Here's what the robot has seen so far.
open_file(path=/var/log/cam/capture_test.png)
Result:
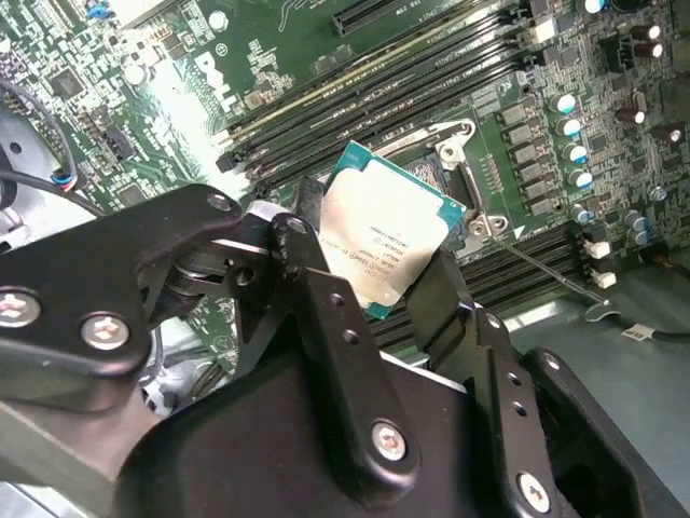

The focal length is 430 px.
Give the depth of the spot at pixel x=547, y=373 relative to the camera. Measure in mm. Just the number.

108

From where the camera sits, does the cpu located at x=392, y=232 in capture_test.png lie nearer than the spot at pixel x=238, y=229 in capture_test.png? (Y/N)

N

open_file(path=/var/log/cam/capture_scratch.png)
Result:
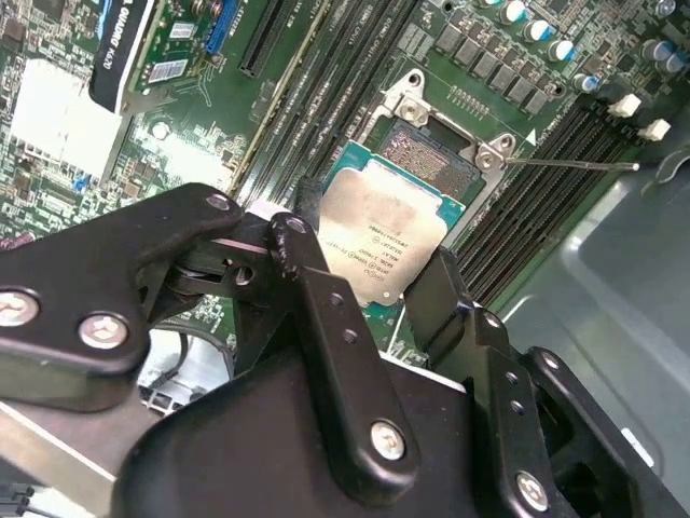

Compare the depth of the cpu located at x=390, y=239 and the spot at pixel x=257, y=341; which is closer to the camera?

spot at pixel x=257, y=341

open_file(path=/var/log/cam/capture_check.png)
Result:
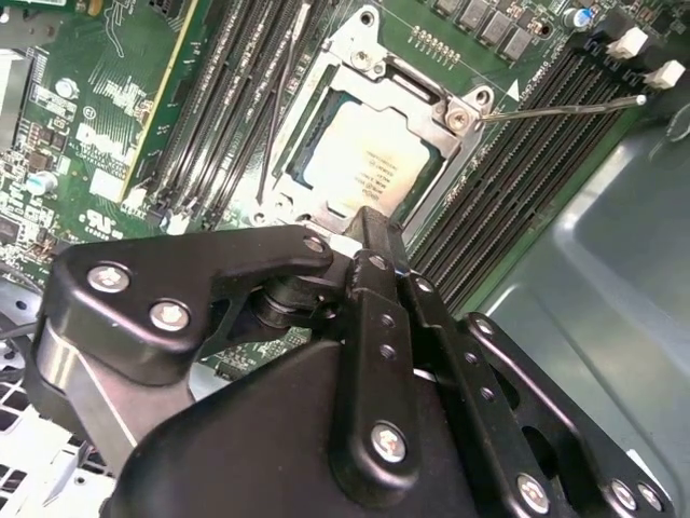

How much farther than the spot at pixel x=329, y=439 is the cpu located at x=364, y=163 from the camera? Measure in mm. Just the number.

115

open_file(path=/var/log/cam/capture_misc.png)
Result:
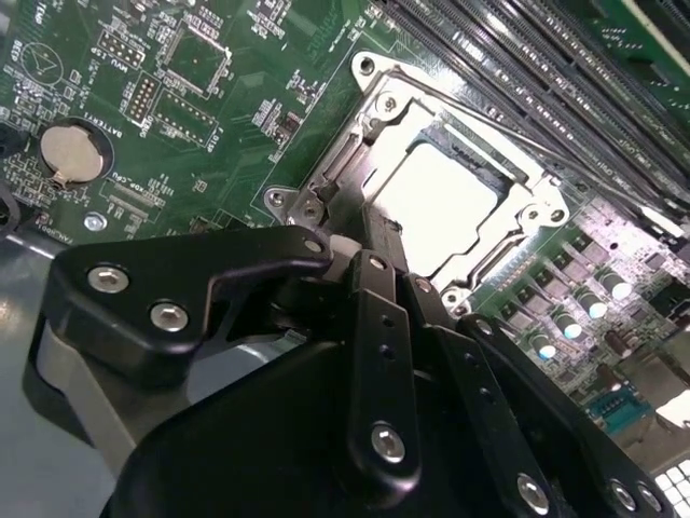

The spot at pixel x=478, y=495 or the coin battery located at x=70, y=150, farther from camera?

coin battery located at x=70, y=150

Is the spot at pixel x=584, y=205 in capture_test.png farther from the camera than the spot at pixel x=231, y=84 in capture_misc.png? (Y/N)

Y

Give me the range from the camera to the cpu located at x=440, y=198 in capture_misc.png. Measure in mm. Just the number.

156

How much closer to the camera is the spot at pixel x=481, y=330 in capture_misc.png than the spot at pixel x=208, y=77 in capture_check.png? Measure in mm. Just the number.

54

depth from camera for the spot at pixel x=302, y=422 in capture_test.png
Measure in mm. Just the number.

66

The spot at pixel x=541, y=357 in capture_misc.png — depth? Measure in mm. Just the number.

199

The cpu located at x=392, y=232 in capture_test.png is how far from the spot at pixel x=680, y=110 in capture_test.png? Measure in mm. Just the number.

163

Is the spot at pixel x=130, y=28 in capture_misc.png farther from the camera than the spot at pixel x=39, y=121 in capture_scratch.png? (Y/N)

N

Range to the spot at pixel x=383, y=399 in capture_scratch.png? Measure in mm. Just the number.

68

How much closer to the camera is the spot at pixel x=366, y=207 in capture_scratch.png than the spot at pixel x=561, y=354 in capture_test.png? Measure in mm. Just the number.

91

